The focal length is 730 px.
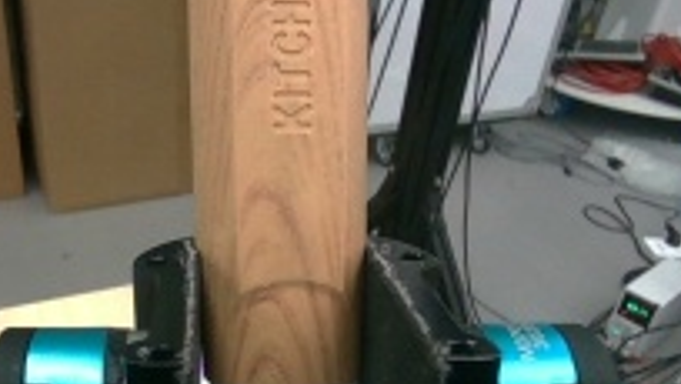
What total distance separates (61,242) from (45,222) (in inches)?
4.22

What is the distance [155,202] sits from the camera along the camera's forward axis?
197.6 cm

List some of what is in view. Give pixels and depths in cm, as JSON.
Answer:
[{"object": "wooden-handled strainer", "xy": [282, 125], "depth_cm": 9.0}]

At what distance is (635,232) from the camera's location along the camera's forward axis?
2.257 metres

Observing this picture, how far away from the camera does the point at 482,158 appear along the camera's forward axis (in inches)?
100.30

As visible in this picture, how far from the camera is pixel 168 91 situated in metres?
1.883

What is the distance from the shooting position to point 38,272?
162.4 cm

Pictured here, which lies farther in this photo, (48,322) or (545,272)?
(545,272)

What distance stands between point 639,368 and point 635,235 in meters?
0.694

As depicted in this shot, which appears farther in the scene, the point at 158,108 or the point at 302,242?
the point at 158,108

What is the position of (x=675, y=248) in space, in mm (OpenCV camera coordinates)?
(868, 159, 2102)

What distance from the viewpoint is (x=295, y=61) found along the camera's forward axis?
9.1 cm

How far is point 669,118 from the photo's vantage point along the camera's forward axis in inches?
107.39

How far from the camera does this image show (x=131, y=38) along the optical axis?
1.765 meters

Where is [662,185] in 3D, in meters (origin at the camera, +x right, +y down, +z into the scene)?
(1.000, -0.009, 2.543)

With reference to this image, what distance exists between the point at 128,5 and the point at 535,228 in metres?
1.278

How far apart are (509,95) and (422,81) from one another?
4.648 ft
